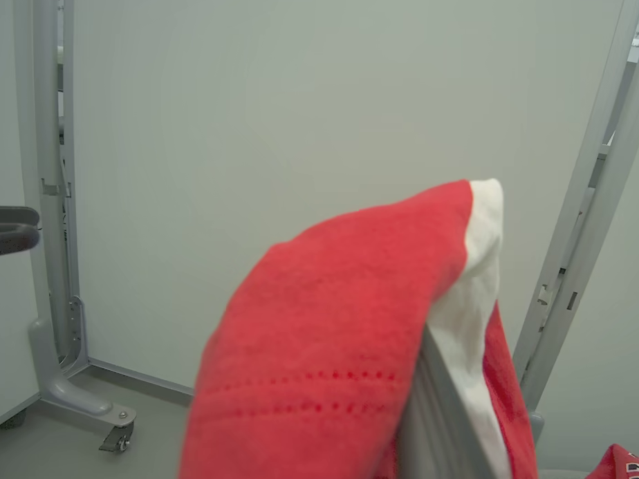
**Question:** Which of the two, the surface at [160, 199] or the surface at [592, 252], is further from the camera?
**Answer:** the surface at [160, 199]

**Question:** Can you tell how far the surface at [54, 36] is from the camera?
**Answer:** around 25.5in

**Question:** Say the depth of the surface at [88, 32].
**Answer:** around 26.7in

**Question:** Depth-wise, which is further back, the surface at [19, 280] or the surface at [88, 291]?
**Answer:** the surface at [88, 291]

